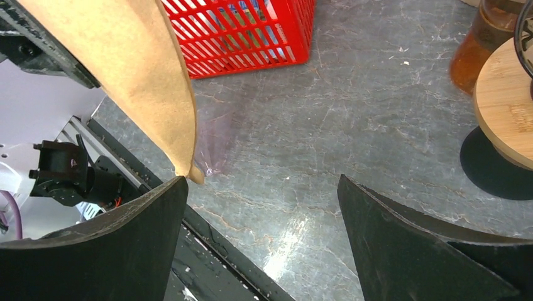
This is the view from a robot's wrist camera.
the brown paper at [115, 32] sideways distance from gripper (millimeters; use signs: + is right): -48
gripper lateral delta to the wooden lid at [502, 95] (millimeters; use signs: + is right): +171
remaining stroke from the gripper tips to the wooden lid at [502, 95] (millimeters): 69
